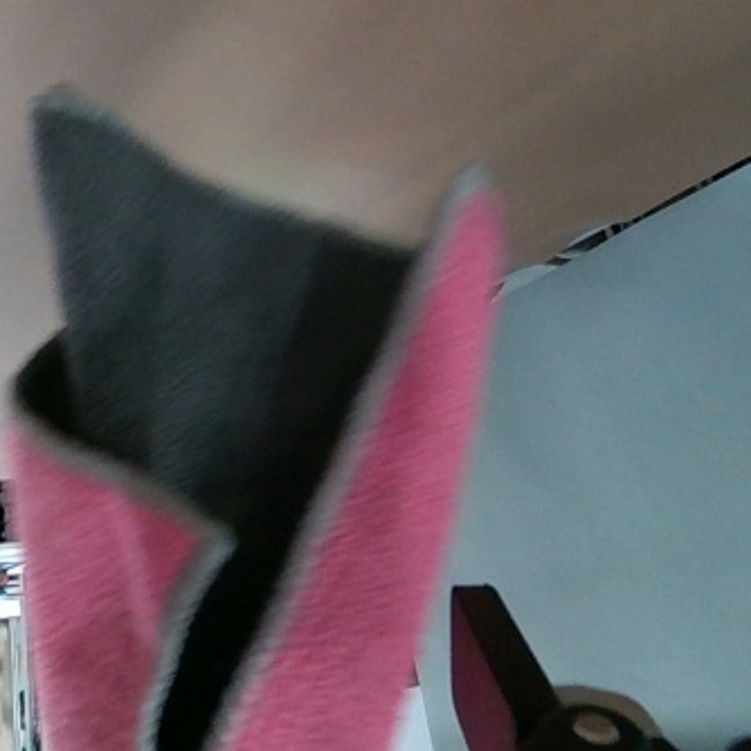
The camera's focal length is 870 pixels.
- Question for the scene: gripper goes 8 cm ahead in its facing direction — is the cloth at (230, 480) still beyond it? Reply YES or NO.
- NO.
